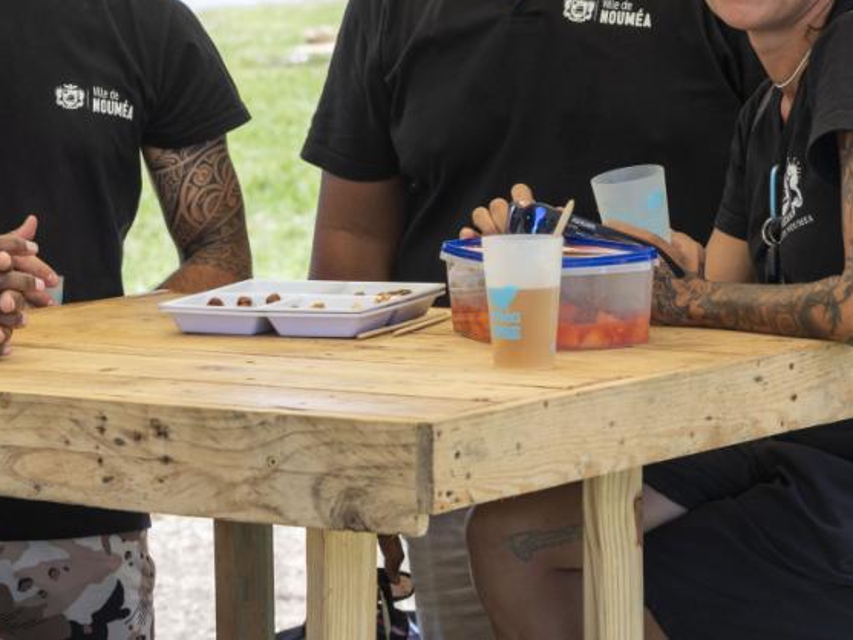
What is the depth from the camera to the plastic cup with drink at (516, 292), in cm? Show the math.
Edge pixels: (522, 235), (522, 367)
True span across the line of sight ≈ 16.3 cm
Span in pixels = 367 − 235 = 132 px
Focal length ≈ 2150 px
Distance = focal length × true span ÷ span in pixels = 2150 × 16.3 ÷ 132 = 265.5 cm
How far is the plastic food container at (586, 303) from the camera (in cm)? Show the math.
Edge pixels: (446, 289), (651, 300)
True span across the line of sight ≈ 27.2 cm
Span in pixels = √((651 − 446)² + (300 − 289)²) = 205 px
Distance = focal length × true span ÷ span in pixels = 2150 × 27.2 ÷ 205 = 285.3 cm
